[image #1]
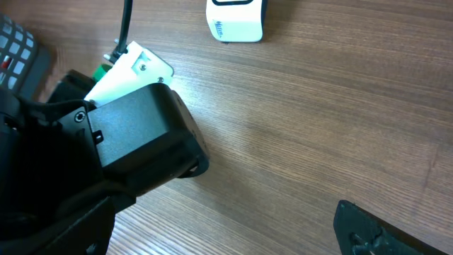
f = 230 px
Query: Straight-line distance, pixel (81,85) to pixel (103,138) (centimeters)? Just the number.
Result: 12.1
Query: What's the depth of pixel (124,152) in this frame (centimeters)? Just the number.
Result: 12.8
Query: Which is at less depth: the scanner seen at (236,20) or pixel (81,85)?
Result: pixel (81,85)
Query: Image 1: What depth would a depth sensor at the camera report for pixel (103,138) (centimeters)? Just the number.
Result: 13.0
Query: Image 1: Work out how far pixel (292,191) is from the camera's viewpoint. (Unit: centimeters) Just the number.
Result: 31.5
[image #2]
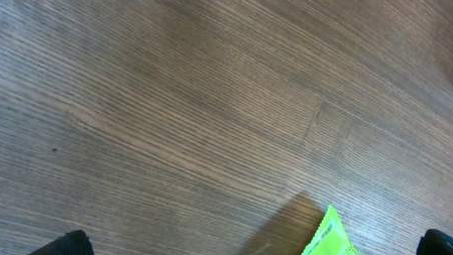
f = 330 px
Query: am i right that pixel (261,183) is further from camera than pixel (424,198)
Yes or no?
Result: No
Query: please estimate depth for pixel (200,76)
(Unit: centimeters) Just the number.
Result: 23.9
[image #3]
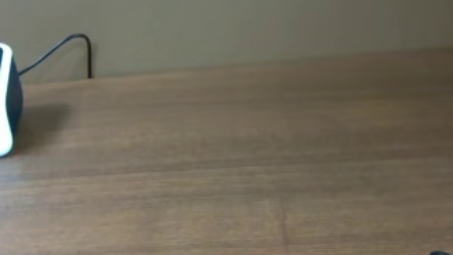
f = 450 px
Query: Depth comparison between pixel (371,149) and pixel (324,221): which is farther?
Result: pixel (371,149)
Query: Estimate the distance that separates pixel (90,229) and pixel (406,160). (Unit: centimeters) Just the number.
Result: 28.2
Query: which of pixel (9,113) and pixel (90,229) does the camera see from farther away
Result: pixel (9,113)
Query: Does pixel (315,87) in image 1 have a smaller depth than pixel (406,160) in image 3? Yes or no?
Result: Yes
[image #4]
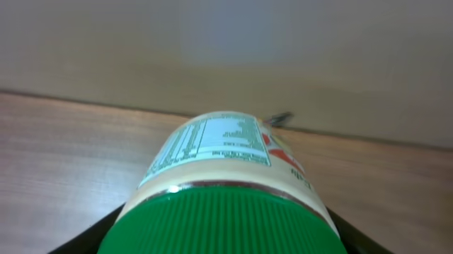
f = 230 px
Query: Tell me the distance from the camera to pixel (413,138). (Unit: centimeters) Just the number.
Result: 32.3
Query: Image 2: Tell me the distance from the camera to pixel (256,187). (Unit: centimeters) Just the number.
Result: 25.5
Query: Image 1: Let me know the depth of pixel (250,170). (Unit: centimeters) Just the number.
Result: 33.9
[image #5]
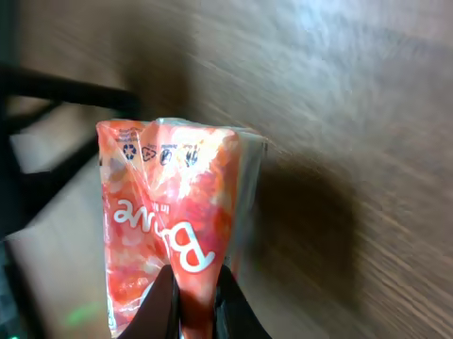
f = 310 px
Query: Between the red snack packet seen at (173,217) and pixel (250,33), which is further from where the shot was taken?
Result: pixel (250,33)
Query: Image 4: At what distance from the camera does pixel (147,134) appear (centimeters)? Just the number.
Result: 38.7
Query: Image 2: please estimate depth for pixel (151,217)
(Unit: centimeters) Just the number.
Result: 23.2
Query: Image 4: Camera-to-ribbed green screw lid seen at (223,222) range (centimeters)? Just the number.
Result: 5.3
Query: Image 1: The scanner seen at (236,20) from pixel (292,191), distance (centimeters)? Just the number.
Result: 26.7
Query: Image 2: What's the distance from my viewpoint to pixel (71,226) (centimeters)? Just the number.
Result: 21.7
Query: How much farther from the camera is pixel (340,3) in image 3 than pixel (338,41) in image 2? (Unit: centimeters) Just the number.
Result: 33.3
